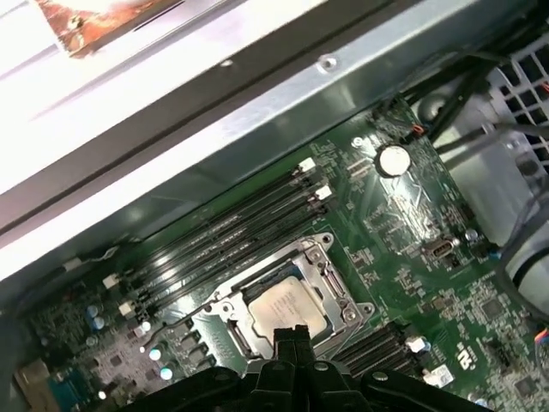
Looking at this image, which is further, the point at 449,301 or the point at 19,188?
the point at 449,301

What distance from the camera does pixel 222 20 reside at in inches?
10.12

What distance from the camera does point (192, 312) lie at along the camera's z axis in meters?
0.232

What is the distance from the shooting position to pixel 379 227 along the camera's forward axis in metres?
0.233

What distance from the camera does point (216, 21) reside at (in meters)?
0.257

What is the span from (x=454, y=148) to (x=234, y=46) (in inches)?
7.10

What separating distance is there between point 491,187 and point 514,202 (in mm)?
20

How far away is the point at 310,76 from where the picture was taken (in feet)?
0.275

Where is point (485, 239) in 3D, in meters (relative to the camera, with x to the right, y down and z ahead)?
(0.146, 0.021, 0.232)

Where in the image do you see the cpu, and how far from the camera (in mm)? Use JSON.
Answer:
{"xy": [287, 307], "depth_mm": 225}

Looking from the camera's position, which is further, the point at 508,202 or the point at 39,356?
the point at 508,202

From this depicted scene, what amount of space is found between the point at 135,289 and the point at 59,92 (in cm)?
16.2

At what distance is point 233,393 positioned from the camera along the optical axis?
10.1 cm

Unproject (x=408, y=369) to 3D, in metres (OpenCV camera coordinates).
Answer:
(0.092, 0.108, 0.227)

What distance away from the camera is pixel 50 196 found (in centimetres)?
8.4

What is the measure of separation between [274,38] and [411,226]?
185mm

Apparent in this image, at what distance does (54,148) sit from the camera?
0.257m

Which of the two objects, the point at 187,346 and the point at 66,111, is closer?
the point at 187,346
